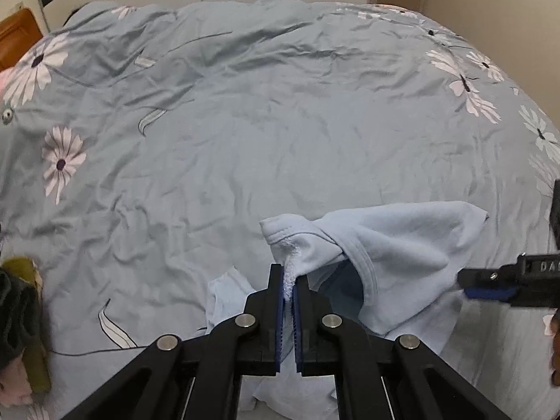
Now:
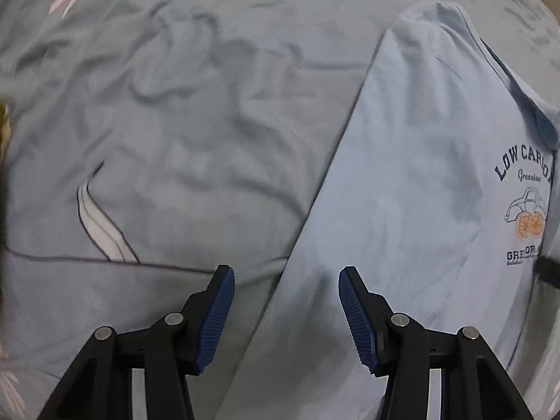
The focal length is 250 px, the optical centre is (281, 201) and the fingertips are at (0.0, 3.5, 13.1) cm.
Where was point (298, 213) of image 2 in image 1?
[202, 309]
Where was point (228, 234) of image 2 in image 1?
[174, 325]
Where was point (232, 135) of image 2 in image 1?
[166, 277]
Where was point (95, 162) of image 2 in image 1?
[105, 299]
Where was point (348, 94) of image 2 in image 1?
[216, 239]
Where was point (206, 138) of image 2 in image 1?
[156, 280]
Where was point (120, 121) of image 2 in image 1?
[113, 275]
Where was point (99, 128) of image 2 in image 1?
[103, 280]
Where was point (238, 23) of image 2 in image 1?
[157, 209]
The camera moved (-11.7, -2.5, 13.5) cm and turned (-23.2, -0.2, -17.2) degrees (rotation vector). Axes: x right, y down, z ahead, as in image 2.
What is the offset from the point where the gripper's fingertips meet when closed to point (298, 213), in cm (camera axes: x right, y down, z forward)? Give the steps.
Same point in image 1: (202, 309)
Lens distortion: too large to triangulate
Depth ≈ 15.2 cm
Right of the camera = (x − centre x) × depth ÷ focal length = (298 − 281) × 15.2 ÷ 250 = 1.0 cm
Down from the camera = (y − centre y) × depth ÷ focal length = (213 − 201) × 15.2 ÷ 250 = 0.7 cm
From the fingertips = (right, down, depth) − fingertips = (1.0, 0.7, 15.2) − (0.0, 3.5, 13.1) = (1.0, -2.8, 2.1) cm
Would closing now pinch that exact spot? no
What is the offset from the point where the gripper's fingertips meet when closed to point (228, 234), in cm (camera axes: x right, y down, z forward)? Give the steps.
Same point in image 1: (174, 325)
Lens distortion: too large to triangulate
Depth ≈ 15.0 cm
Right of the camera = (x − centre x) × depth ÷ focal length = (228 − 281) × 15.0 ÷ 250 = -3.2 cm
Down from the camera = (y − centre y) × depth ÷ focal length = (234 − 201) × 15.0 ÷ 250 = 2.0 cm
From the fingertips = (right, down, depth) − fingertips = (-3.2, 2.0, 15.0) − (0.0, 3.5, 13.1) = (-3.2, -1.5, 1.9) cm
Would closing now pinch that exact spot? no
